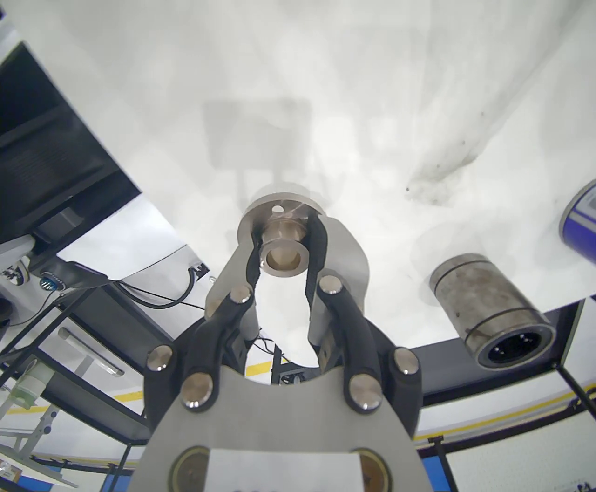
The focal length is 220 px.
Say whether pixel [510, 267] sits closer to the lens than pixel [73, 285] does. Return a boolean.

True

Estimate, in the real 3D scene, the distance from the cylinder at [493, 306] to pixel [510, 267]. I need it in inches. Use a full sentence.

Going straight from the cylinder at [493, 306] to pixel [510, 267] covers 3.0 inches.

What's the depth of pixel [155, 467] in this frame (inches)? Use a full sentence.

The range from the camera to pixel [155, 467] is 1.7 inches.

In this picture, how far from the camera is the small flanged metal bushing at [282, 242] (inches)? Use a full sentence.

The small flanged metal bushing at [282, 242] sits 4.8 inches from the camera.

Work out how far the cylinder at [493, 306] is from the camera's viewpoint. I need it in inches. Use a full sentence.

The estimated depth of the cylinder at [493, 306] from the camera is 5.3 inches.

nearer the camera? pixel [386, 101] or pixel [469, 406]
Use a full sentence.

Of pixel [469, 406] and pixel [386, 101], the one nearer the lens is pixel [386, 101].

How far does the camera sit from pixel [287, 167] (inches)? Use a full sentence.

From the viewpoint of this photo, pixel [287, 167] is 6.0 inches away.

Looking at this photo, what's the depth of pixel [87, 28] (inches)? Use a full sentence.

Pixel [87, 28] lies at roughly 4.6 inches from the camera.

